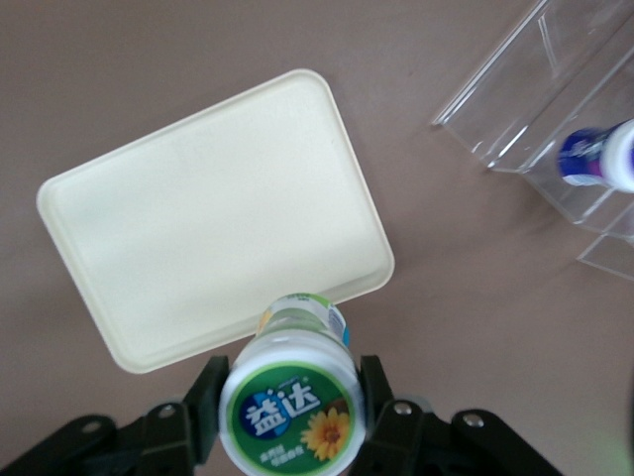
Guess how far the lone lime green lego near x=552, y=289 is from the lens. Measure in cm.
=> I can't tell, because I don't see any lone lime green lego.
Find any tray. Give the pixel, then the depth in cm.
=> x=213, y=213, 46.1 cm
Where in the image do you see any gum, and how far from the camera (in cm)?
=> x=290, y=402, 13.2 cm
